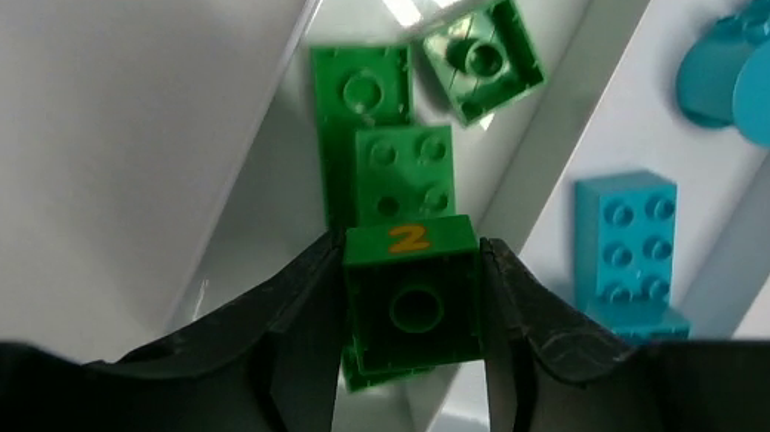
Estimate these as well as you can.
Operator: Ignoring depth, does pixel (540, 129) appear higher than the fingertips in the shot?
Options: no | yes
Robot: yes
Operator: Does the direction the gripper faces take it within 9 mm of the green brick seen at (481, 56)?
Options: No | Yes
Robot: No
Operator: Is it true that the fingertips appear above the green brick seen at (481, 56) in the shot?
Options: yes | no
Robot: no
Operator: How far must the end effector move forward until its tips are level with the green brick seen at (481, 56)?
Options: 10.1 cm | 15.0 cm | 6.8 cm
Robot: 6.8 cm
